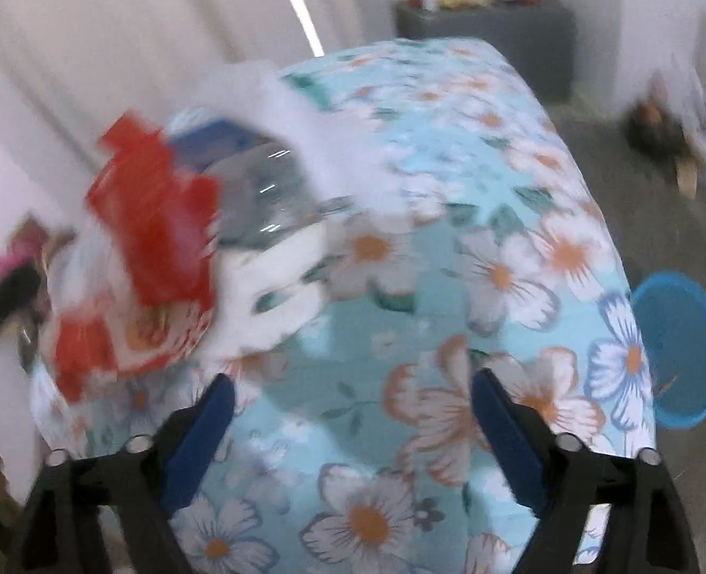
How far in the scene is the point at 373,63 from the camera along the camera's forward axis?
0.341 metres

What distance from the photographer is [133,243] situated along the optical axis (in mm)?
148

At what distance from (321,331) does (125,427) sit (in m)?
0.172

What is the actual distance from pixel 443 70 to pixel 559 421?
364mm

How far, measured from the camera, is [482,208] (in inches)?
8.05

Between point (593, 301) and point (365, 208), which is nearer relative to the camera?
point (593, 301)

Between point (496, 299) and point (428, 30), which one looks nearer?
point (496, 299)

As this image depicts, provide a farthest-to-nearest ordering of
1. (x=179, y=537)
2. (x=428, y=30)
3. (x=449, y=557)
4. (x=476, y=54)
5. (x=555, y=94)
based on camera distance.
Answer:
(x=555, y=94)
(x=428, y=30)
(x=476, y=54)
(x=179, y=537)
(x=449, y=557)

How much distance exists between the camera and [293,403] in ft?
0.552

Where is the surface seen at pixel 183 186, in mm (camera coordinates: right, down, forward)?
(-91, -54, 155)

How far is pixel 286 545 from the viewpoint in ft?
0.414

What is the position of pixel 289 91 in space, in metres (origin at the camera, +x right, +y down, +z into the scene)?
(-0.044, -0.136, 0.199)

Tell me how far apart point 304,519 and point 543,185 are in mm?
257

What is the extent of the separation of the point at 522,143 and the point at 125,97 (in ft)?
4.390

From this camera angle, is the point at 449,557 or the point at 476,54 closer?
the point at 449,557

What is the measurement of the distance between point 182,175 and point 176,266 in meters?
0.051

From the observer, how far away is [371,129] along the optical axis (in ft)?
0.872

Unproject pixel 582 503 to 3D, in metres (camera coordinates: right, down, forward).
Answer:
(0.048, 0.045, 0.045)

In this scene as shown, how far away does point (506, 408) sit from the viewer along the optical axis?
8.4cm

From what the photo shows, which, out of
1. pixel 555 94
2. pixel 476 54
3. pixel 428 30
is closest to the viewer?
pixel 476 54

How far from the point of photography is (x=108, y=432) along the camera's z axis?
0.614ft

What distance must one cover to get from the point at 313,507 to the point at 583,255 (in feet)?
0.688

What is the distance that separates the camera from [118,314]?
0.777 ft
